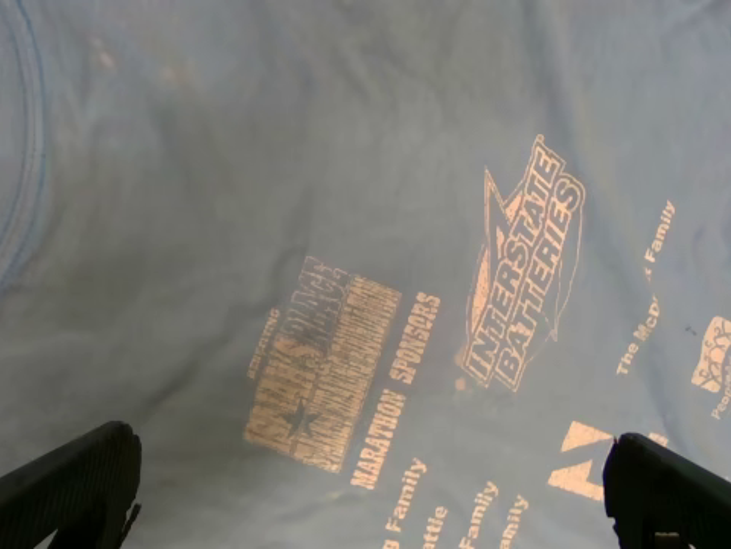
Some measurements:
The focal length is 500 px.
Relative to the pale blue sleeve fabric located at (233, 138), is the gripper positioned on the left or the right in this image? right
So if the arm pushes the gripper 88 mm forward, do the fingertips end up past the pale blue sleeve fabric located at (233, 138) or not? no
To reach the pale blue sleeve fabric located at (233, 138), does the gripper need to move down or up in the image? up
